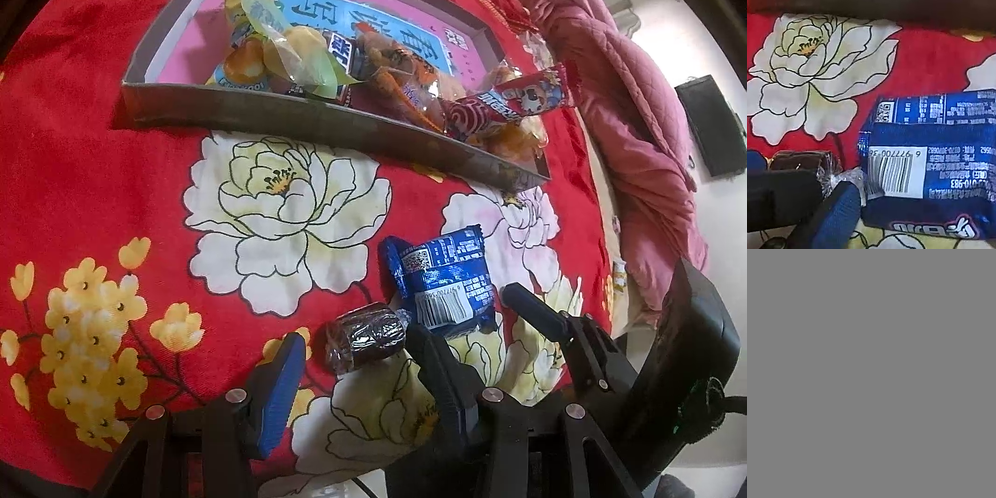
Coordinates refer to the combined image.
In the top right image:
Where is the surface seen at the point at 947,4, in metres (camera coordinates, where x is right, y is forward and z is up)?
(0.038, 0.140, 0.064)

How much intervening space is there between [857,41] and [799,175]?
3.80 inches

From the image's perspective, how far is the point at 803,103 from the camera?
164 mm

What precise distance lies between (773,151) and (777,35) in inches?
3.32

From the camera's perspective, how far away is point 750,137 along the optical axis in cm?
16.5

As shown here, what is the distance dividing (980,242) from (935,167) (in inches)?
1.42

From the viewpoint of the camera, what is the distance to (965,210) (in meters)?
0.097

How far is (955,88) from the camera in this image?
0.447ft

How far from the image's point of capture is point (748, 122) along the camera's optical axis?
0.556 ft

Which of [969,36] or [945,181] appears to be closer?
[945,181]

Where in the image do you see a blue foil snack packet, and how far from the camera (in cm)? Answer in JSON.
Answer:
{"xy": [945, 152], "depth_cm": 10.7}

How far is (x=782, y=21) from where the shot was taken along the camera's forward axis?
0.197 metres

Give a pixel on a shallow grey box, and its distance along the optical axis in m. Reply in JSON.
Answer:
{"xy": [945, 6], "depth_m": 0.143}

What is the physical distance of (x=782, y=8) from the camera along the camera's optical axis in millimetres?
201

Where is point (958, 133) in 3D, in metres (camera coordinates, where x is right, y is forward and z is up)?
(0.034, 0.110, -0.004)

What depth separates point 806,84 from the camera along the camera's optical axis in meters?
0.168

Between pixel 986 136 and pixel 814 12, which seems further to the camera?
pixel 814 12

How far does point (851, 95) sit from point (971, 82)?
2.47 inches

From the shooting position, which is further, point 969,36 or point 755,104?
point 755,104
